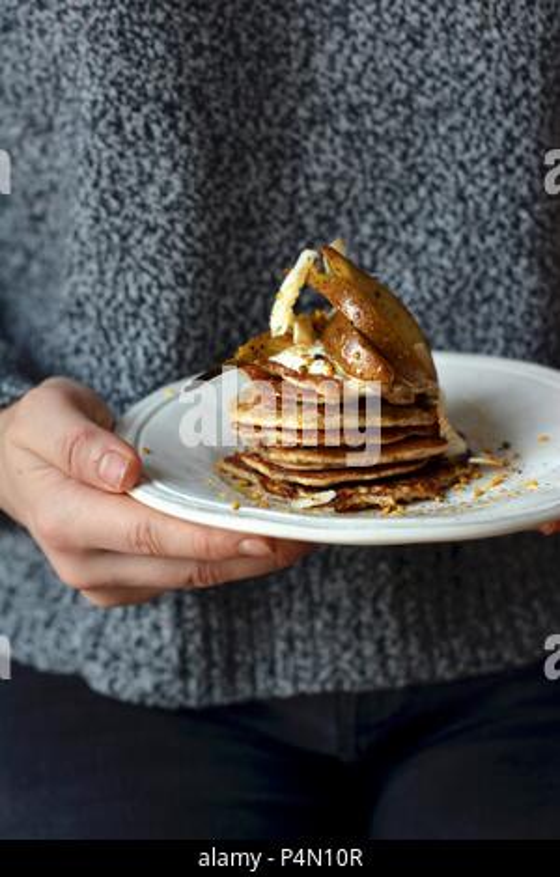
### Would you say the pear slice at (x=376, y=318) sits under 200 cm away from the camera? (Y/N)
Y

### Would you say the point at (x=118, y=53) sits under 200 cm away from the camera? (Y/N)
Y

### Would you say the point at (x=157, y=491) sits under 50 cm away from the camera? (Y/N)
N

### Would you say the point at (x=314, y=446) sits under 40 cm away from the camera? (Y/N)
N

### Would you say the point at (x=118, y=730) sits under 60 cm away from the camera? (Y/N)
N

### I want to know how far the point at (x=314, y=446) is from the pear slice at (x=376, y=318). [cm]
Roughly 6.7 cm.

